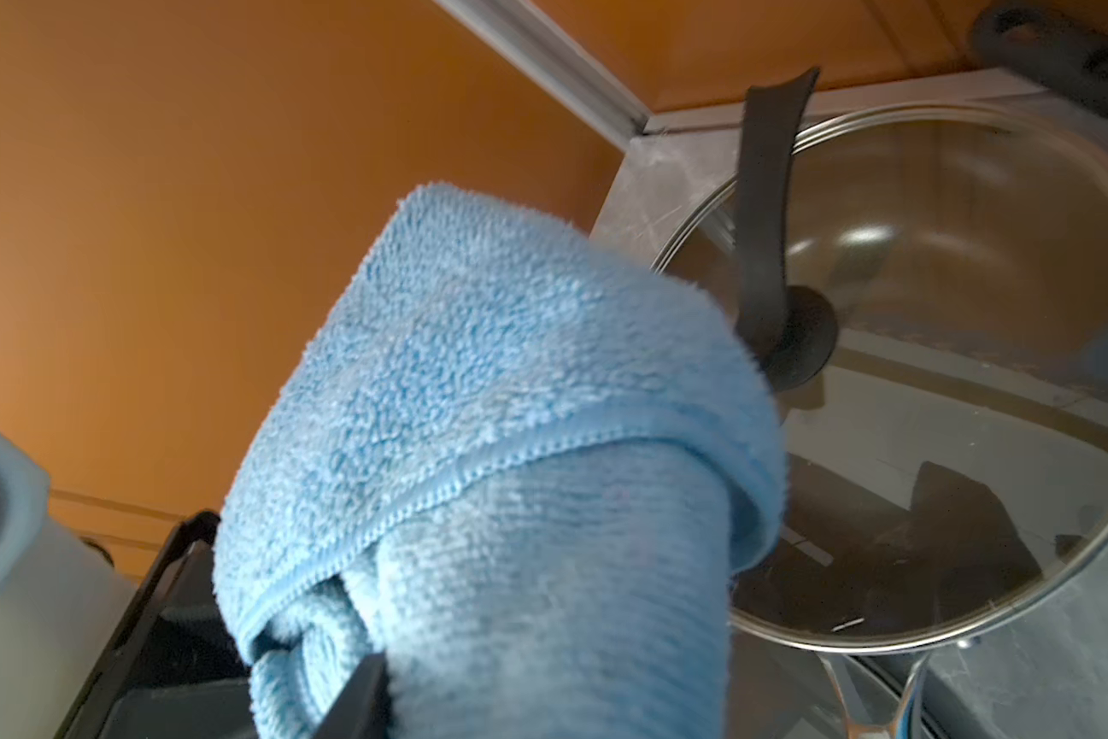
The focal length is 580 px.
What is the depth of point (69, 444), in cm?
57.2
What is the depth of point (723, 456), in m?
0.088
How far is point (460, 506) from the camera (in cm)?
8.7
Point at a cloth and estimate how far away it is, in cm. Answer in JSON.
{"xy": [506, 495], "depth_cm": 8.5}
